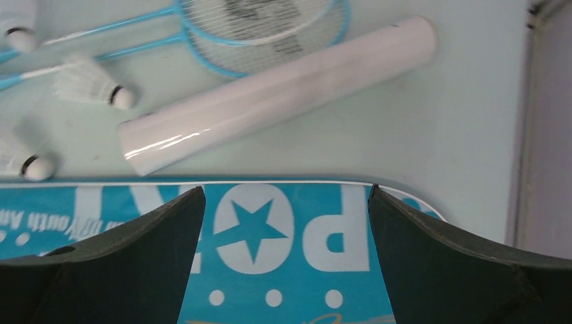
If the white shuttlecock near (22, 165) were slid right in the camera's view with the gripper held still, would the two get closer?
yes
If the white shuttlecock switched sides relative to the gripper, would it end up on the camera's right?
yes
